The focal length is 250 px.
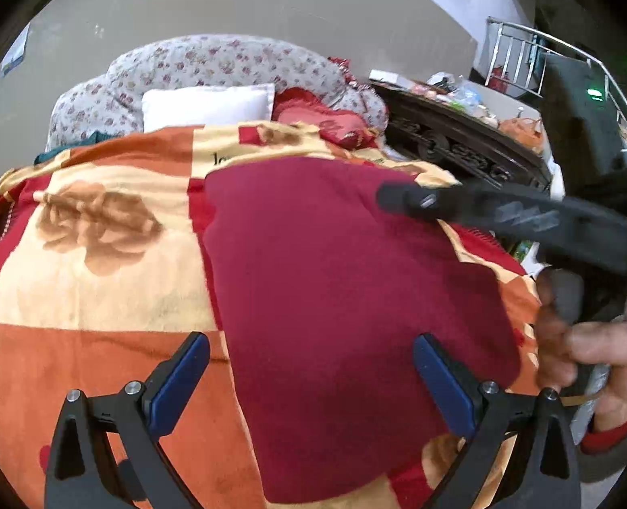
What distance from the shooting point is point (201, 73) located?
546 mm

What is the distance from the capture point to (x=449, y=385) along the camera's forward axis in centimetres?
7.3

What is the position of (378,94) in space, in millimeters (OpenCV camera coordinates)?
(344, -849, 1082)

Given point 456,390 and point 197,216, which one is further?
point 197,216

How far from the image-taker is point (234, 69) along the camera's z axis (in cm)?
58.9

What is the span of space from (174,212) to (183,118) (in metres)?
0.439

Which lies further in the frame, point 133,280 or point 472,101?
point 472,101

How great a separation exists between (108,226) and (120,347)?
13.6 centimetres

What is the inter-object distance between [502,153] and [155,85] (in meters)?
1.190

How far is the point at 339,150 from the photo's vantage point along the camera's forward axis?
0.464 m

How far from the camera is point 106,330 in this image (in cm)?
12.5

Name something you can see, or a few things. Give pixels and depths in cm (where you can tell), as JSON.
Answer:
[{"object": "white pillow", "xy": [204, 108], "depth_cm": 53.4}, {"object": "dark carved cabinet", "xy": [455, 140], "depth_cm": 84.5}, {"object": "floral cushion", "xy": [216, 67], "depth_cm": 56.0}, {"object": "metal railing", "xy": [515, 43]}, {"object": "dark red folded garment", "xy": [345, 297]}, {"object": "red cushion", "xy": [313, 116], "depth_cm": 72.2}]

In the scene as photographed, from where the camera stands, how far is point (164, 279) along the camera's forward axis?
0.533ft

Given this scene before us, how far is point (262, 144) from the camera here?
15.32 inches

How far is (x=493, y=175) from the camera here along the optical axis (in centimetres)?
73.9

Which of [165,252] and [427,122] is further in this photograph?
[427,122]

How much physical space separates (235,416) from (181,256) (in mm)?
131

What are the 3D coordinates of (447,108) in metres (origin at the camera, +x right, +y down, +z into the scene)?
(0.562, -0.618, 0.794)
